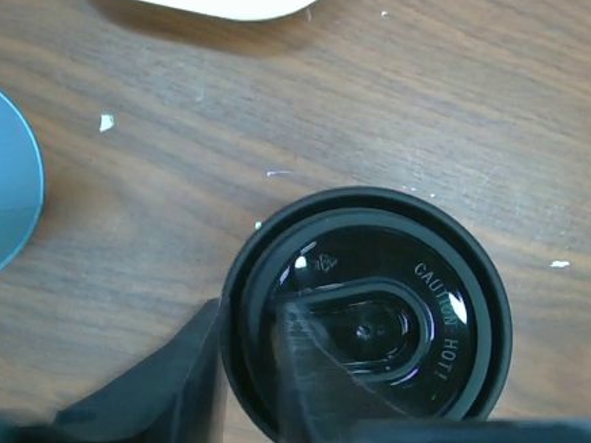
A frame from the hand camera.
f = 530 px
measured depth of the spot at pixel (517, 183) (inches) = 10.3
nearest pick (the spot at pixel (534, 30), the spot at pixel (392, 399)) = spot at pixel (392, 399)
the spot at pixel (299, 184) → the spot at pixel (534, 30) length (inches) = 5.4
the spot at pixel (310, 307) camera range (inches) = 6.0
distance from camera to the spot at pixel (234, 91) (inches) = 9.9
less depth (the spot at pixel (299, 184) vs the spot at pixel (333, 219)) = spot at pixel (333, 219)
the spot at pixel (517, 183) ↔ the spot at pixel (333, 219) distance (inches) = 5.7
